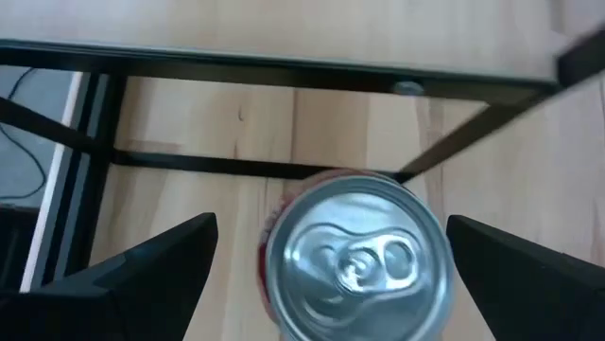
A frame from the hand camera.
1. Camera-wise, the spot at pixel (589, 88) or the spot at pixel (87, 278), which is closer?
A. the spot at pixel (589, 88)
B. the spot at pixel (87, 278)
B
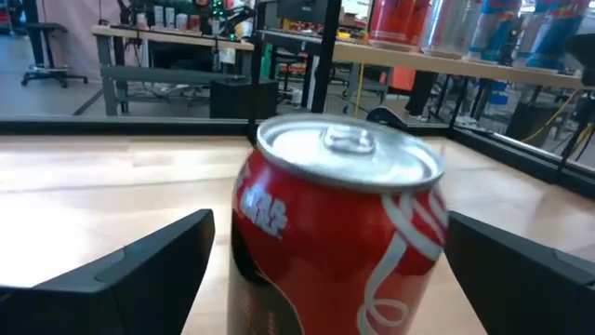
2. Camera-wise, the spot at pixel (459, 61) or the spot at pixel (75, 91), which is closer?
A. the spot at pixel (75, 91)
B. the spot at pixel (459, 61)
B
